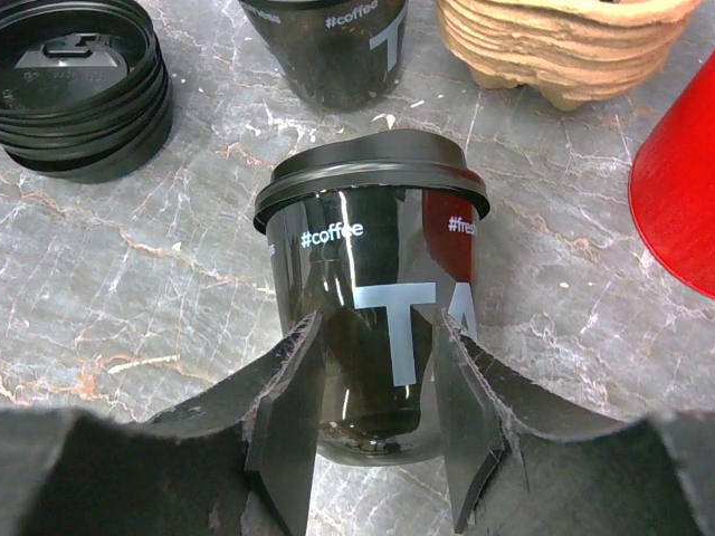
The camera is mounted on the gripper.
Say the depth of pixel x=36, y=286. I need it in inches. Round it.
About 10 in from the camera.
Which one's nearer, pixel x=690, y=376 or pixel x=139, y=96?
Pixel x=690, y=376 is closer.
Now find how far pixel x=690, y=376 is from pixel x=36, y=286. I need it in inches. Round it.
12 in or so.
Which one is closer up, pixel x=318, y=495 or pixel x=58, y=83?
Pixel x=318, y=495 is nearer the lens.
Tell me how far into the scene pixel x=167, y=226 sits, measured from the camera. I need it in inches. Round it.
Roughly 10 in from the viewpoint.
